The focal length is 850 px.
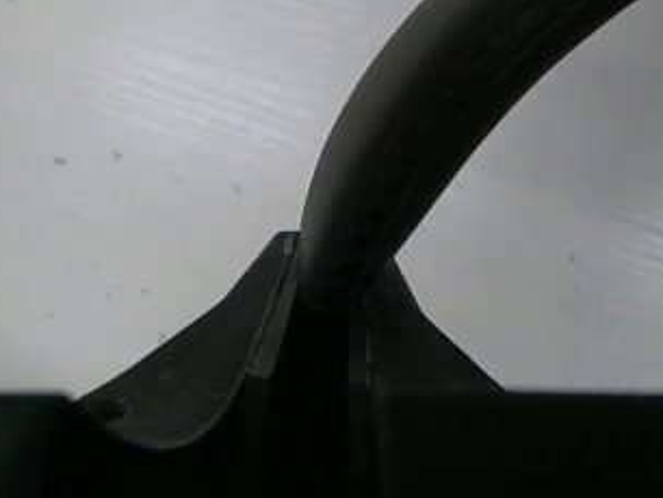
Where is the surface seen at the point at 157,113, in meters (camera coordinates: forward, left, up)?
(0.333, 0.068, 0.053)

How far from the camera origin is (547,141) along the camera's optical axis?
1.013 ft

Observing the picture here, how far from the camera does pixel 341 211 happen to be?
0.104 meters

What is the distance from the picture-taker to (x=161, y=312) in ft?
1.262

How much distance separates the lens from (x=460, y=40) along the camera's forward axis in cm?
9.5

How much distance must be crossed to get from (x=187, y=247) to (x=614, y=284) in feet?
0.575

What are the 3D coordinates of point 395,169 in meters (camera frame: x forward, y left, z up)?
(0.100, -0.008, 0.009)

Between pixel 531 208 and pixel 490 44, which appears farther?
pixel 531 208

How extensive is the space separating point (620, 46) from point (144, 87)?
0.584 feet

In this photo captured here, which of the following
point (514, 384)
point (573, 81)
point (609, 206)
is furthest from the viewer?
point (514, 384)

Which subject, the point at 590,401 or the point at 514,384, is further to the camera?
the point at 514,384

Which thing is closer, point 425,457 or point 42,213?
point 425,457

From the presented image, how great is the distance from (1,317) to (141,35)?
163 mm

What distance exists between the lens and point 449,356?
9.1 centimetres

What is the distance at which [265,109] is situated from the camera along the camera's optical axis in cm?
32.4

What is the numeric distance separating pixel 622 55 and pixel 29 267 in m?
0.266

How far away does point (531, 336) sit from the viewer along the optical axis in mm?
355

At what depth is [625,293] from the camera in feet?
1.101

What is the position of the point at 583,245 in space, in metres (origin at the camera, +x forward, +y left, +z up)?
(0.328, -0.098, 0.002)

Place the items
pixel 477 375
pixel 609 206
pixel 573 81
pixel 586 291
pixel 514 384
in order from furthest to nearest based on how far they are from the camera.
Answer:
1. pixel 514 384
2. pixel 586 291
3. pixel 609 206
4. pixel 573 81
5. pixel 477 375

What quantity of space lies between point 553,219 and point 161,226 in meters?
0.160

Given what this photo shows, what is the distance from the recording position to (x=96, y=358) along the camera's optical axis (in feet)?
1.332

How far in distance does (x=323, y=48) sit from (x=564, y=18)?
221 mm
